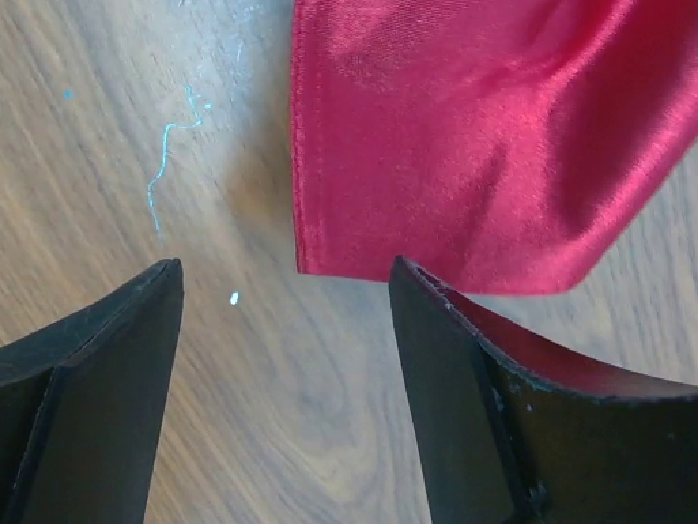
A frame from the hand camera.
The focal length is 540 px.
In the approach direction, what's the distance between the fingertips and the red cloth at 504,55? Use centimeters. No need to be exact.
5
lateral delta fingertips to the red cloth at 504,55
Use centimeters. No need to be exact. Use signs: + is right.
6
